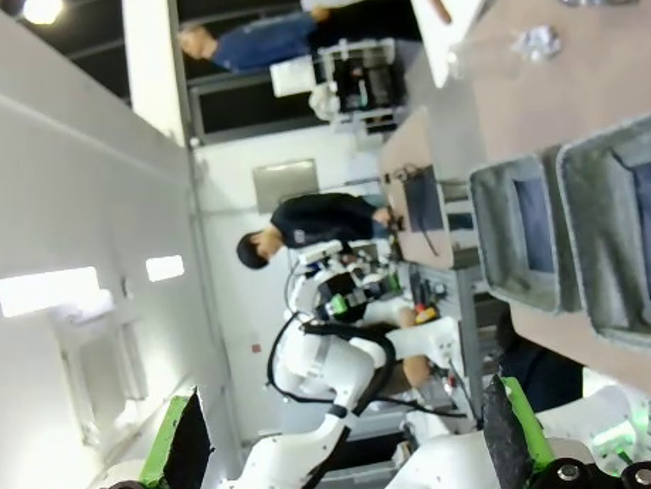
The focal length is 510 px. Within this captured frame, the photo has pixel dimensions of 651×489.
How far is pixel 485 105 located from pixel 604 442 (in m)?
0.662

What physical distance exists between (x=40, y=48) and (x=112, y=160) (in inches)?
45.85

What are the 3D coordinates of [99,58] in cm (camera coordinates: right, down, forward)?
(-265.1, -222.0, 550.5)

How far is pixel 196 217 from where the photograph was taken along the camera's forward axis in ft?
19.025

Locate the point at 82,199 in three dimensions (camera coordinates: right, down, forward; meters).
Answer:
(-1.557, -0.302, 3.098)

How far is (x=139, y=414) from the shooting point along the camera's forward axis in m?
3.295

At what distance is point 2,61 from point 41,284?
1212 millimetres

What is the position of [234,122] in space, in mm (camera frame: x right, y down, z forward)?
(-1081, -1465, 6069)

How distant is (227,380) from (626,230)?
5.727 m

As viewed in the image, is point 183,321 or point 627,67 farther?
point 183,321

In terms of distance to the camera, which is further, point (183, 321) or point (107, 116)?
point (183, 321)

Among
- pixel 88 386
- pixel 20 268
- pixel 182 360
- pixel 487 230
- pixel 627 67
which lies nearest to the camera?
pixel 627 67

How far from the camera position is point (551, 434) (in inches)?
31.24

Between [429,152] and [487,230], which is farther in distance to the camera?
[429,152]

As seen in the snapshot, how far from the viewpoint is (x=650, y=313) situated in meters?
0.508

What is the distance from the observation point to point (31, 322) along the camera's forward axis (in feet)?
7.415

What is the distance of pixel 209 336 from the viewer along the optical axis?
5.543 metres

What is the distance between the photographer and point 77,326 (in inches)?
107.20

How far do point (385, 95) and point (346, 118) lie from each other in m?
0.462

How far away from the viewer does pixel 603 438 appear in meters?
0.778

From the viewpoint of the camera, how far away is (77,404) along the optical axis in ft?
8.186

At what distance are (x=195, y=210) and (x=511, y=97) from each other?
208.37 inches

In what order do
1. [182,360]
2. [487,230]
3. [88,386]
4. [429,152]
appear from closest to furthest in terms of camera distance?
[487,230]
[429,152]
[88,386]
[182,360]
